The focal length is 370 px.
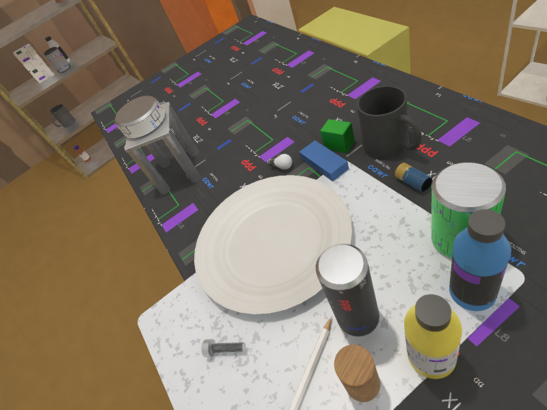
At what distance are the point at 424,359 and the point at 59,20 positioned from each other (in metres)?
2.712

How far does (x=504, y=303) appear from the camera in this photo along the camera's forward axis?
43.2 centimetres

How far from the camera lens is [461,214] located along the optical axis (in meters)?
0.405

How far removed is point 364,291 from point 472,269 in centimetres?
11.0

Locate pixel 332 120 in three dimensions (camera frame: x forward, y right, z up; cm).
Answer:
(66.2, 10.5, 15.0)

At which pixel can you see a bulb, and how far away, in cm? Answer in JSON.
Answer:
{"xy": [281, 162], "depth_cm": 66.6}

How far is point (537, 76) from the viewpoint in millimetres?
1641

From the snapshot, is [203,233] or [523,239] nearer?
[523,239]

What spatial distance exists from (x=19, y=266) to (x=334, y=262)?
2.078m

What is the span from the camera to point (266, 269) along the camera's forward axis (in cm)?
55.3

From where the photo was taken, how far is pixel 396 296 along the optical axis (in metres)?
0.473

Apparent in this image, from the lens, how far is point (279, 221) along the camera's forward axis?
1.983ft

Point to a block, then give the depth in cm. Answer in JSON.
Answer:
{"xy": [338, 135], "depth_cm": 63.9}

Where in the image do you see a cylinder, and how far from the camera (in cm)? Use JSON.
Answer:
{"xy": [357, 372], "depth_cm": 36.7}

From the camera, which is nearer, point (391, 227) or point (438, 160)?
point (391, 227)

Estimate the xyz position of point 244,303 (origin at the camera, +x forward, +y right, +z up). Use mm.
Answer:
(514, -40, -137)

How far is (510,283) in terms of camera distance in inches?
17.39

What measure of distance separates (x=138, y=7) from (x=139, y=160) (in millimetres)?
2308

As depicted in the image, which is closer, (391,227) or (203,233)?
(391,227)

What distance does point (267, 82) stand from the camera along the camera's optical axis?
2.949ft
